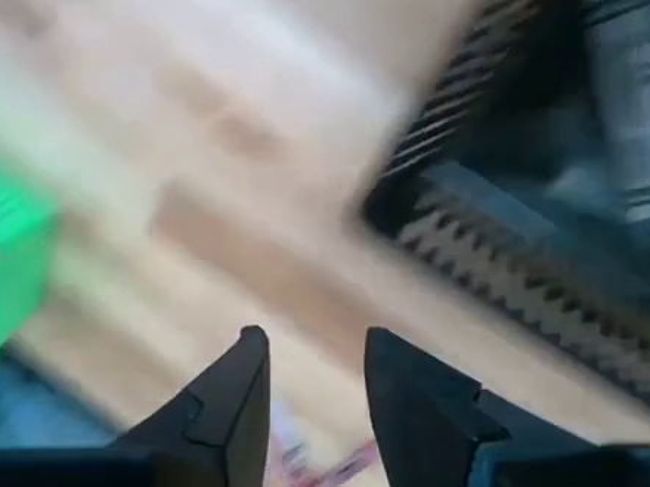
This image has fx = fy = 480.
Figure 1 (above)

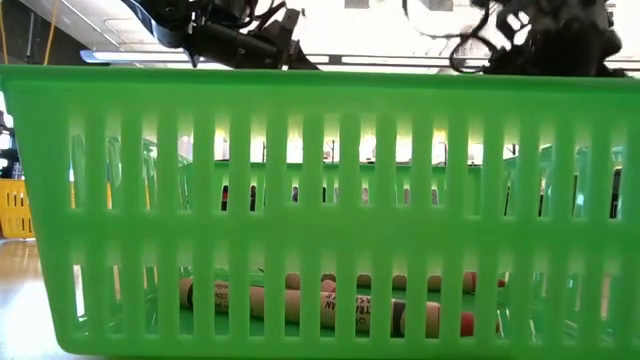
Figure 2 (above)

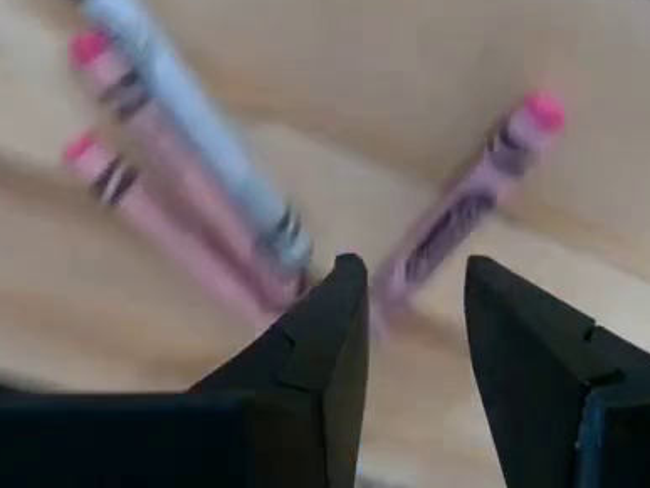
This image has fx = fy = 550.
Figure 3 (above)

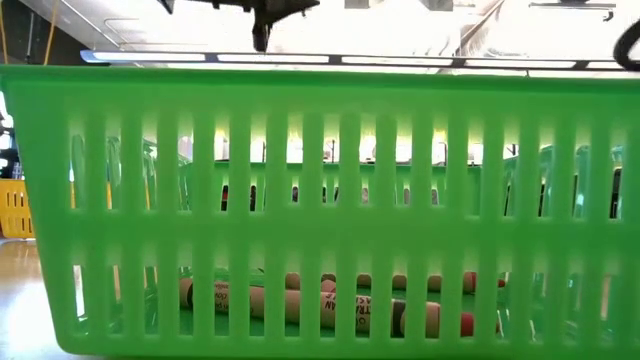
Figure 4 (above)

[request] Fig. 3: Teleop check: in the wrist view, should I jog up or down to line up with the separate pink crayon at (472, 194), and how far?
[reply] up by 1.3 cm
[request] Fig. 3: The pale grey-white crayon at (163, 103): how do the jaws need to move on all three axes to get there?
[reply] left by 5.0 cm, up by 3.4 cm, forward by 0.5 cm
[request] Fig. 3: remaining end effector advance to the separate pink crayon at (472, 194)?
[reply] 1.2 cm
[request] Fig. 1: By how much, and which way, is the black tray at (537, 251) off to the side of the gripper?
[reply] right by 8.9 cm
